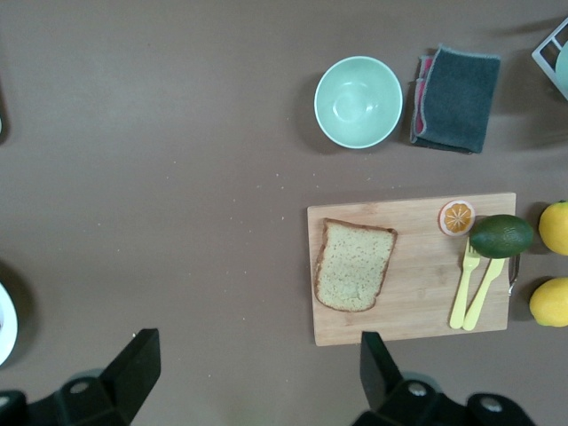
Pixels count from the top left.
how wide the slice at (356, 252) is (centimetres)? Just the number. Answer: 11.0
How much jaw opening does the green bowl at (358, 102) require (centimetres)? Just the number. Answer: 11.9
